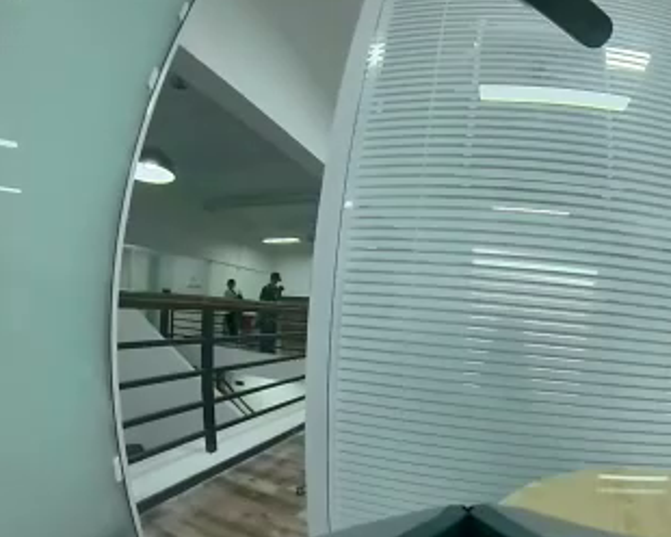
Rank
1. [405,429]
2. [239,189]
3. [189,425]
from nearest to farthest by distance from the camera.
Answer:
[405,429], [189,425], [239,189]

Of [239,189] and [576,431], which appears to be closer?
[576,431]

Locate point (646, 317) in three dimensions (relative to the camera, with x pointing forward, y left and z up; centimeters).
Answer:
(40.1, -54.2, -6.4)

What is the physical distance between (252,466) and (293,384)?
1.069 m

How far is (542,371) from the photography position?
47.8cm

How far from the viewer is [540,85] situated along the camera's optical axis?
559 mm

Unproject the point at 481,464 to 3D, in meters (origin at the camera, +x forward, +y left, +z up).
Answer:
(0.502, -0.259, -0.374)

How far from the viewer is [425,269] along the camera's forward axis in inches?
23.93

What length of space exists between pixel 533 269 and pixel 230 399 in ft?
6.488

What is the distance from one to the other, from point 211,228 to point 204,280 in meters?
0.618

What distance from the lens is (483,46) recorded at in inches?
24.69

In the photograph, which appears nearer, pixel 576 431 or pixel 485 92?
pixel 576 431

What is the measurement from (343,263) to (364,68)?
17.72 inches

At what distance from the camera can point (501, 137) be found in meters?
0.580

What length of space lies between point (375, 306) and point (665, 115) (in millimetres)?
729

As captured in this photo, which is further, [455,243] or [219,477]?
[219,477]

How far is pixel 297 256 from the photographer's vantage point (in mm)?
3631

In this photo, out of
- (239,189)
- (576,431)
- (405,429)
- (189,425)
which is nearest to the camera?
(576,431)

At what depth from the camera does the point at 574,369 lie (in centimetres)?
45.1

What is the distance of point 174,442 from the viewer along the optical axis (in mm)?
1624

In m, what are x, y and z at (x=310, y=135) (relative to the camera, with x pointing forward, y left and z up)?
(2.571, 0.218, 1.009)

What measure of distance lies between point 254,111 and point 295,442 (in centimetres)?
217.3

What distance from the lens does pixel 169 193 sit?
396.3 cm
